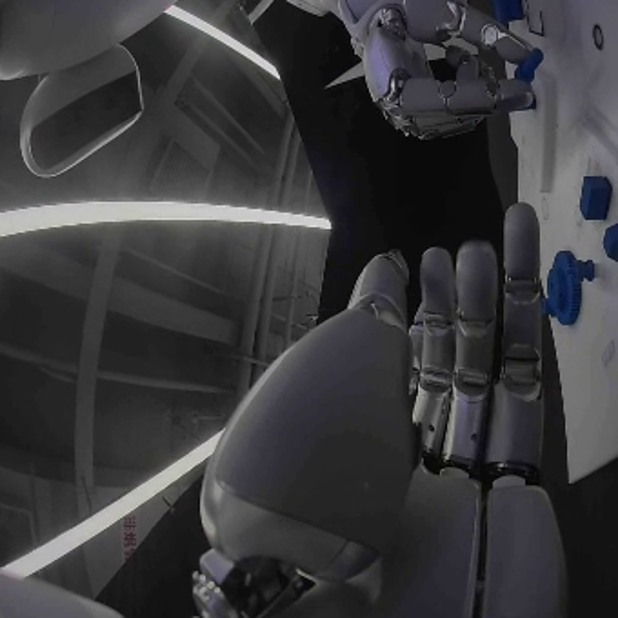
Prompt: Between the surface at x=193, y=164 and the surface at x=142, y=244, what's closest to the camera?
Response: surface at x=142, y=244

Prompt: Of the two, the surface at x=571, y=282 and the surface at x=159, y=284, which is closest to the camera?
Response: surface at x=571, y=282

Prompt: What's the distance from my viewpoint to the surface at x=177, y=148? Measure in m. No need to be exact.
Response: 2.2

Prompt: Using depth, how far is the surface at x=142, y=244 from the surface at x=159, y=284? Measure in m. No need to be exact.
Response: 0.4

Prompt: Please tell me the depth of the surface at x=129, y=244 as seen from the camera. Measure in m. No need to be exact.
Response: 2.0

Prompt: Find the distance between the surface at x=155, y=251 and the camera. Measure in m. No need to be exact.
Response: 2.2

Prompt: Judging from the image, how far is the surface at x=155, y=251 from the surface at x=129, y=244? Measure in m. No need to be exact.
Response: 0.3

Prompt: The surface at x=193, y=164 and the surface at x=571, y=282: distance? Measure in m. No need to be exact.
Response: 3.0

